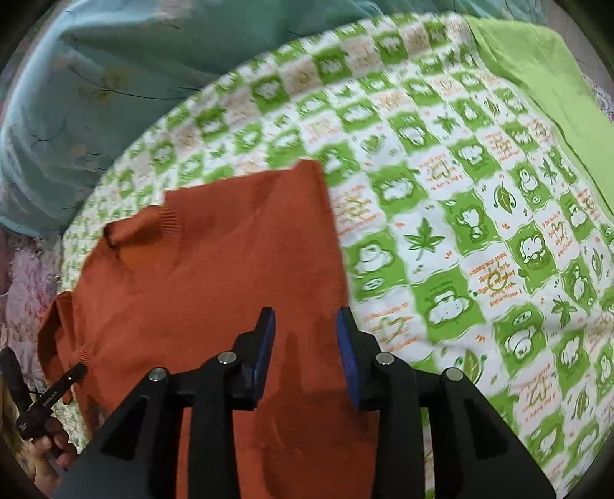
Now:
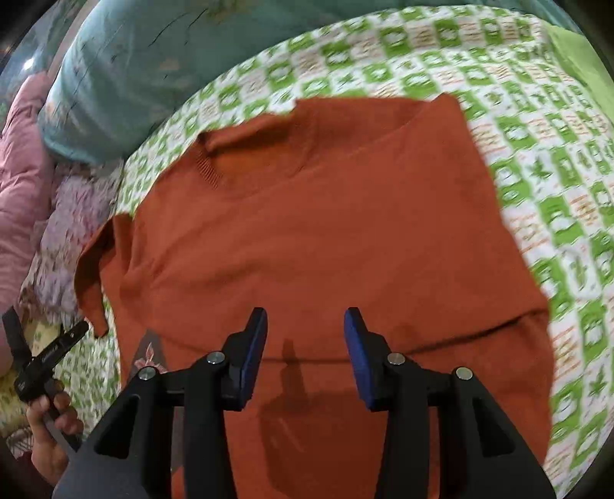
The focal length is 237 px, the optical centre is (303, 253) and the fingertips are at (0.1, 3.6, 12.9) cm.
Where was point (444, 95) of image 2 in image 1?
[301, 162]
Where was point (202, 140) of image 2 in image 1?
[106, 234]
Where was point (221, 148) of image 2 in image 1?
[120, 243]
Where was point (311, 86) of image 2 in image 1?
[186, 167]
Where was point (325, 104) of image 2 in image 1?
[188, 194]
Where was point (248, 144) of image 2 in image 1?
[137, 239]
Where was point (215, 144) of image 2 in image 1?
[114, 240]
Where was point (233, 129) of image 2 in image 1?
[126, 223]
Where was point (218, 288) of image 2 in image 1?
[137, 373]
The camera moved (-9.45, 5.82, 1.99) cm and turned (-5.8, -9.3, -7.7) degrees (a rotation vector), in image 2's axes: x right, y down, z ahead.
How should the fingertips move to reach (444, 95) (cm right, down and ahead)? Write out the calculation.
Match in image 1: (301, 162)
Lens distortion: too large to triangulate
Estimated depth ≈ 16.0 cm
Right of the camera ≈ 13.6 cm
Down from the camera ≈ -15.3 cm
From the fingertips = (right, down, depth) - fingertips = (13.6, -15.3, 16.0) - (0.1, 3.6, 12.9) = (13.5, -18.9, 3.1) cm
Is that point where the fingertips would close? no
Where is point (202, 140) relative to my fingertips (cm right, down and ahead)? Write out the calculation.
Match in image 1: (106, 234)
Lens distortion: too large to triangulate
Estimated depth ≈ 26.3 cm
Right of the camera ≈ -13.1 cm
Down from the camera ≈ -14.7 cm
From the fingertips = (right, down, depth) - fingertips = (-13.1, -14.7, 26.3) - (0.1, 3.6, 12.9) = (-13.2, -18.3, 13.4) cm
Is that point where the fingertips would close? no
